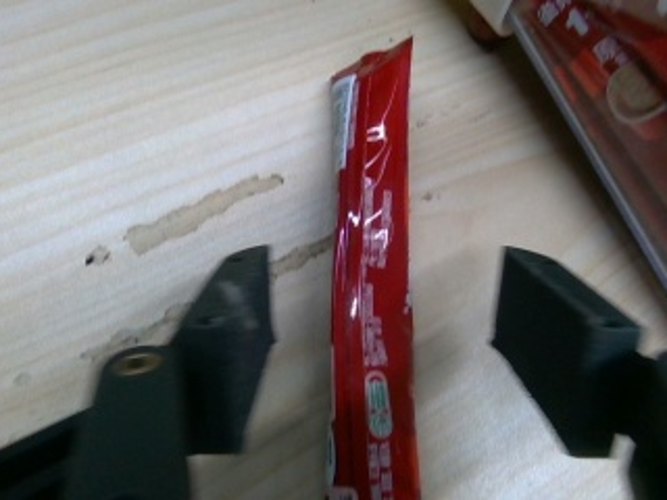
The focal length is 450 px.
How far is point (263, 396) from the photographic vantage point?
0.11 m

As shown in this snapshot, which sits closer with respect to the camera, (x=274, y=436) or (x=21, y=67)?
(x=274, y=436)

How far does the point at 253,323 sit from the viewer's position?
0.08m

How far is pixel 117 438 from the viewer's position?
0.172 ft

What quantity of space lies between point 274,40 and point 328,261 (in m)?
0.08

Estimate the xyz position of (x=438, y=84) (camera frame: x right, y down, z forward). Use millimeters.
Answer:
(34, -54, 146)

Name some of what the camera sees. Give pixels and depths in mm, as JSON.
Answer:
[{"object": "red coffee stick", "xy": [374, 282], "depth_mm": 107}]

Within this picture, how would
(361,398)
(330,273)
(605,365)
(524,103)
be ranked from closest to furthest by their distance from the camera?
(605,365) < (361,398) < (330,273) < (524,103)

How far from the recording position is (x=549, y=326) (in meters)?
0.08

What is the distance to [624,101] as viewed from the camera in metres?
0.10

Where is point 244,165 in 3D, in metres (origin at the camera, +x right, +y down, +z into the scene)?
(-0.025, -0.024, 0.131)

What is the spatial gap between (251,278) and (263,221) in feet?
0.14

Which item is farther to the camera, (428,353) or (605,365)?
(428,353)

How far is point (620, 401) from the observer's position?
0.225ft

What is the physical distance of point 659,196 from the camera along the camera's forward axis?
10.7 cm

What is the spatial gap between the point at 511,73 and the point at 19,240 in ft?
0.51

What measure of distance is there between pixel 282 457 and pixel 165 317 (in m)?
0.04

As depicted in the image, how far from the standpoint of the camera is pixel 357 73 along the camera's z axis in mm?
129
